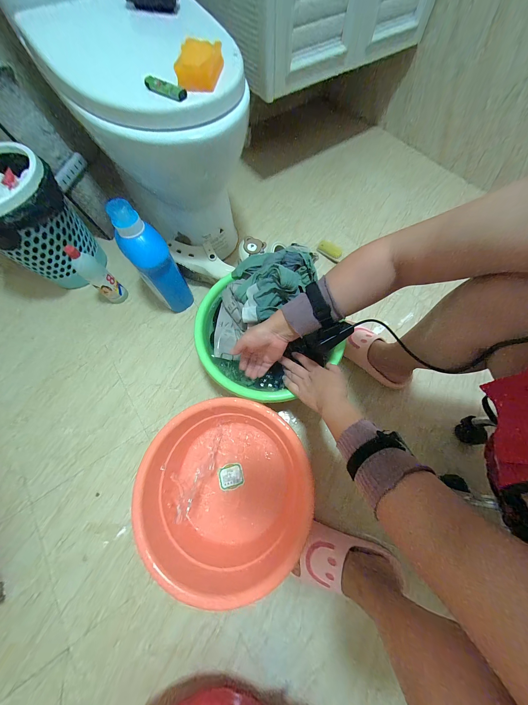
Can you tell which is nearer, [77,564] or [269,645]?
[269,645]

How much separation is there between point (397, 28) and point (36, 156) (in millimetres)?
1157

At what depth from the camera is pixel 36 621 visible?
455 millimetres

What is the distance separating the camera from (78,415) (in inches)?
23.64

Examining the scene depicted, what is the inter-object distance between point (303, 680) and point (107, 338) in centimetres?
90.6

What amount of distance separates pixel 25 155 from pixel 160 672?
1158 millimetres

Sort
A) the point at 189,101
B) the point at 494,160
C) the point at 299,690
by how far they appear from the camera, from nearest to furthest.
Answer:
the point at 189,101, the point at 299,690, the point at 494,160

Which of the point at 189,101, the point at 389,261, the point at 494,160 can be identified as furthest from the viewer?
the point at 494,160

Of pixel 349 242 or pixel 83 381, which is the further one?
pixel 349 242

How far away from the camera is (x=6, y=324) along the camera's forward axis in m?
0.684

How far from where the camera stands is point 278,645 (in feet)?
1.459

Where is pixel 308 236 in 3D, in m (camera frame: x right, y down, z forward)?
(0.174, -0.451, 0.868)

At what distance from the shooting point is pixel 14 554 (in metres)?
0.499

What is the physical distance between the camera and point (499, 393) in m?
0.211

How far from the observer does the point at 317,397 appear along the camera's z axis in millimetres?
435

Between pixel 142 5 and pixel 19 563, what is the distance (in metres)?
1.208

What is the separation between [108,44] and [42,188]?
15.04 inches

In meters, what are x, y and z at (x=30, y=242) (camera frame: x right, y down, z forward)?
(-0.596, -0.280, 0.570)

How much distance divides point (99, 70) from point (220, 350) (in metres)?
0.814

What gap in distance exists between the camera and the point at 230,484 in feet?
1.776

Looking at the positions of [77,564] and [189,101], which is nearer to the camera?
[189,101]

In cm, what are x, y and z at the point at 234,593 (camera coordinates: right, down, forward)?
(-5.0, 41.5, 38.6)

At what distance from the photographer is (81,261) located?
600mm
